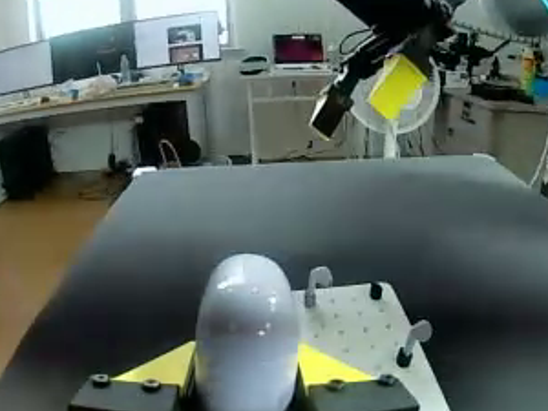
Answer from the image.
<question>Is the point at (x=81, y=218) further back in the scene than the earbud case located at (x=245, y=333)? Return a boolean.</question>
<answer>True</answer>
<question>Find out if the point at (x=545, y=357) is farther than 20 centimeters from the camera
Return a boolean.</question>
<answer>True</answer>
